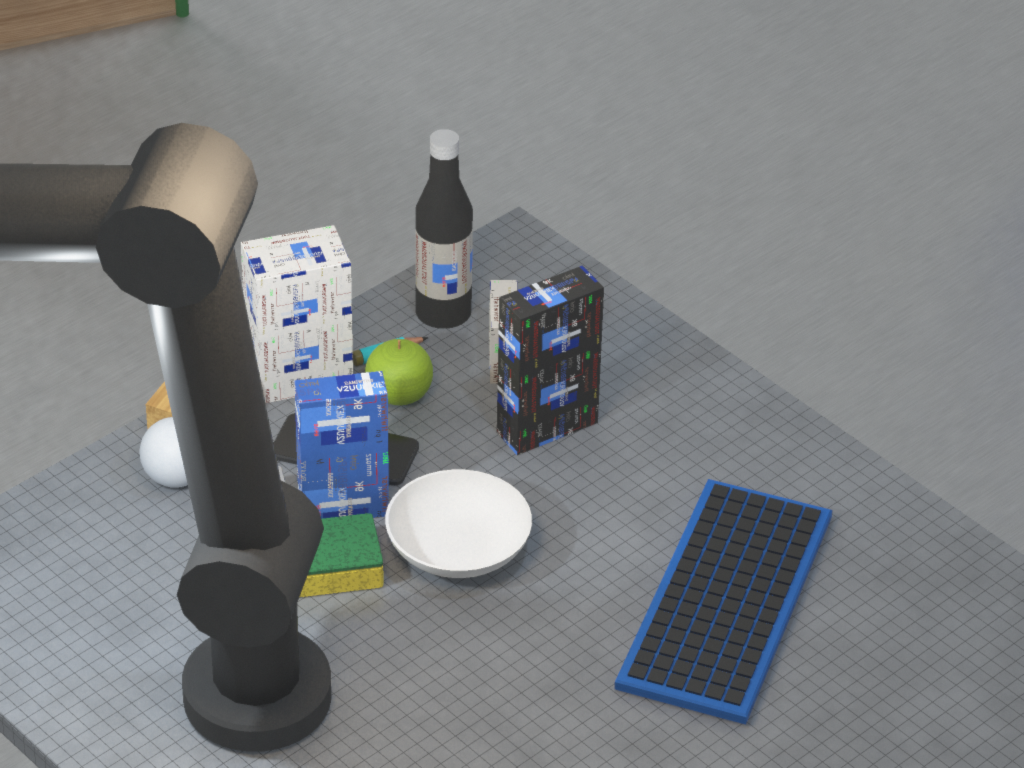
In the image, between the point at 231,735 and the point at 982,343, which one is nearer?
the point at 231,735

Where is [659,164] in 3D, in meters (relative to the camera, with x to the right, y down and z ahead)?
(0.222, -0.331, 5.099)

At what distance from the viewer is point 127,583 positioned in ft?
10.825

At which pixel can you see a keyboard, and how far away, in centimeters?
[724,601], 327.1 centimeters

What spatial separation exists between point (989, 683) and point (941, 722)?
72mm

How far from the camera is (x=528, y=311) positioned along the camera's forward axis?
3335 millimetres

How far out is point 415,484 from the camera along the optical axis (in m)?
3.362

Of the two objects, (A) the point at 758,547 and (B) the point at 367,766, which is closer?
(B) the point at 367,766

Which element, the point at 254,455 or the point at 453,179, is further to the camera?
the point at 453,179

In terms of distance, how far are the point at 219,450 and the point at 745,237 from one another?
2.146 meters

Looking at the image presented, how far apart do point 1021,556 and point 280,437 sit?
0.757 m

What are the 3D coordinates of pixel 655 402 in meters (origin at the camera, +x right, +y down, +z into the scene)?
(0.149, 0.019, 3.513)

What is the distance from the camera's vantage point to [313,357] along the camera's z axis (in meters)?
3.480

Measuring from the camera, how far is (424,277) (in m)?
3.559

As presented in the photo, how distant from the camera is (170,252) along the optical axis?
2.766m

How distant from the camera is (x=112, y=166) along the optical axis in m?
2.823

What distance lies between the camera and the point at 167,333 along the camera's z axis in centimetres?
285.4

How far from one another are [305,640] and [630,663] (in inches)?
12.16

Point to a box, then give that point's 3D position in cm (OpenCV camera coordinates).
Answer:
(549, 359), at (3.8, -2.5, 338.6)
